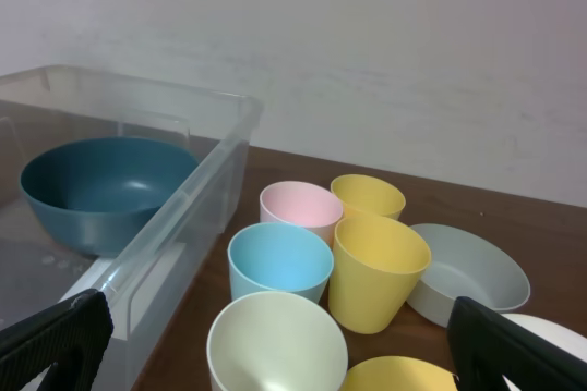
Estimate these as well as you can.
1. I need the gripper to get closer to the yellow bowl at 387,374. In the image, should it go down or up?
Down.
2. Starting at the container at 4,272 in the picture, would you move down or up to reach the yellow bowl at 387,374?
Down.
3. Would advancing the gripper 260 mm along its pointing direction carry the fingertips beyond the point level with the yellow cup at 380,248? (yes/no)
Yes.
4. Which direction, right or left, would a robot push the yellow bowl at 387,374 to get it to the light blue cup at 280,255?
Left.
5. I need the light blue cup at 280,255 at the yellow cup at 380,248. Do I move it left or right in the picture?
Right.
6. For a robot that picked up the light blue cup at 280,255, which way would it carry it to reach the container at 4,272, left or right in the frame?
Left.
